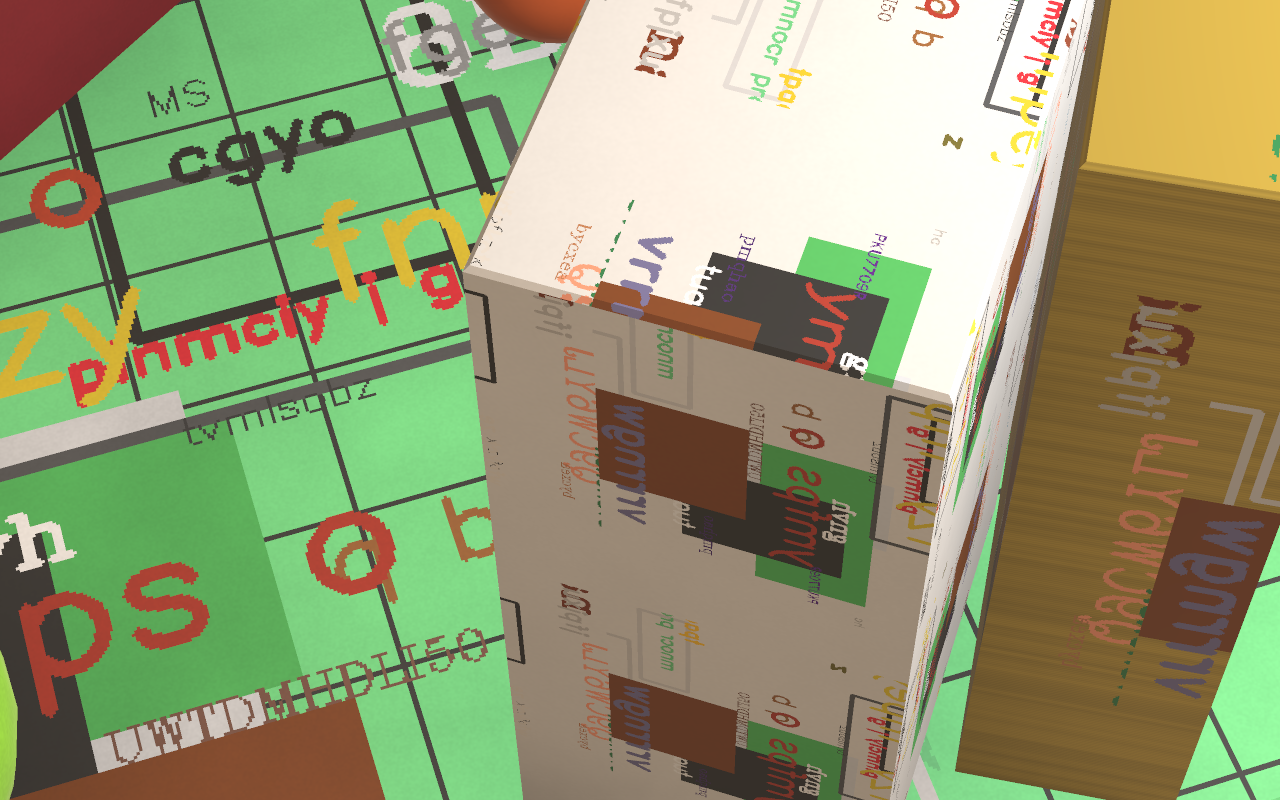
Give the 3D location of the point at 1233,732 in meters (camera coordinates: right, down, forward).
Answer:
(0.110, 0.062, 0.498)

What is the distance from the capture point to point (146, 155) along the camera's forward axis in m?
0.575

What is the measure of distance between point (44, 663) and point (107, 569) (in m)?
0.023

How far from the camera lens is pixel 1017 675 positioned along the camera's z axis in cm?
45.8

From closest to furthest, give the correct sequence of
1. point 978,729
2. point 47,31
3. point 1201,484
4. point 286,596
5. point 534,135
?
point 534,135
point 1201,484
point 978,729
point 286,596
point 47,31

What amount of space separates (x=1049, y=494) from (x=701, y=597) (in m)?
0.055

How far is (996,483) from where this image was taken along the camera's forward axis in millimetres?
503

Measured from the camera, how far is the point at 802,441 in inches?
14.08

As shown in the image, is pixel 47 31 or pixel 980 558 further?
pixel 47 31

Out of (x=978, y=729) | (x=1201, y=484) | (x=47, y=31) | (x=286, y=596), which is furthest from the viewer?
(x=47, y=31)

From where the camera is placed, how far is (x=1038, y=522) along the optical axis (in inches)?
16.34

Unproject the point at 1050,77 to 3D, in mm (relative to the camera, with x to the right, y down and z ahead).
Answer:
(56, -44, 366)

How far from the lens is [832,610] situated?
0.393 meters

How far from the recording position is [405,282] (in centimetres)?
55.6

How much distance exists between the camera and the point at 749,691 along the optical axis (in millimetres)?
424

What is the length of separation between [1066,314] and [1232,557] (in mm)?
65

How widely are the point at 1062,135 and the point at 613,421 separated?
91mm

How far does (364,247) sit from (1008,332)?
189 mm

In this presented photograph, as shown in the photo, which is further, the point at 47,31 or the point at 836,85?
the point at 47,31

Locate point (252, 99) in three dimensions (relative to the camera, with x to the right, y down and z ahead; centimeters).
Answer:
(-8.4, -6.5, 58.3)

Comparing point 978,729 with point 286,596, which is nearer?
point 978,729

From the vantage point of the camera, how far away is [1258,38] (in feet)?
1.155

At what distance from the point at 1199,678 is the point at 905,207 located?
129 mm
